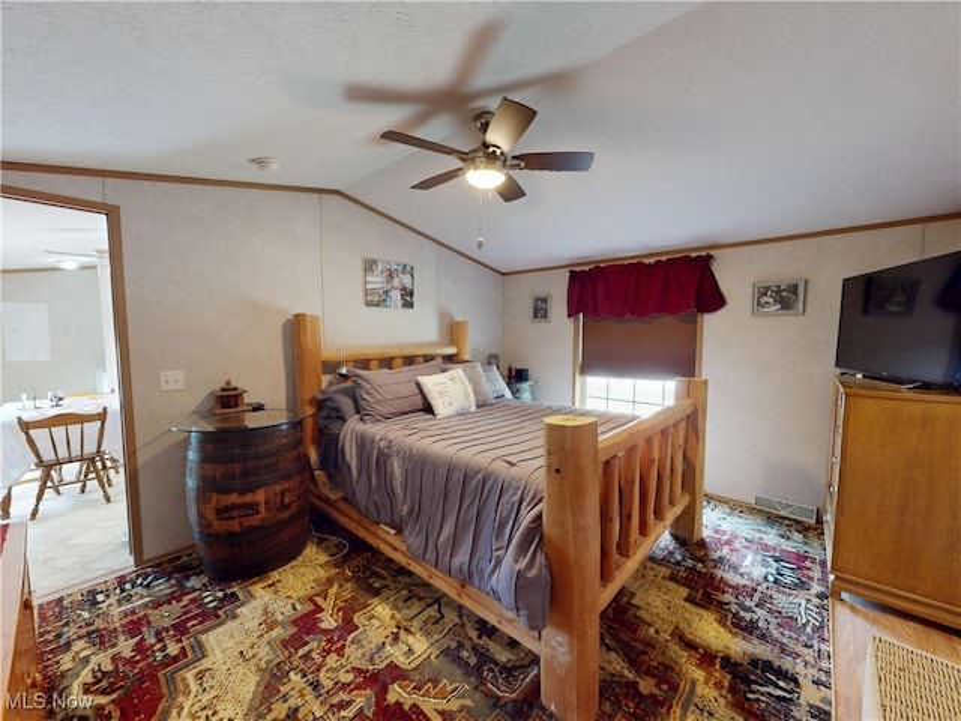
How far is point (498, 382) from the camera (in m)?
3.363
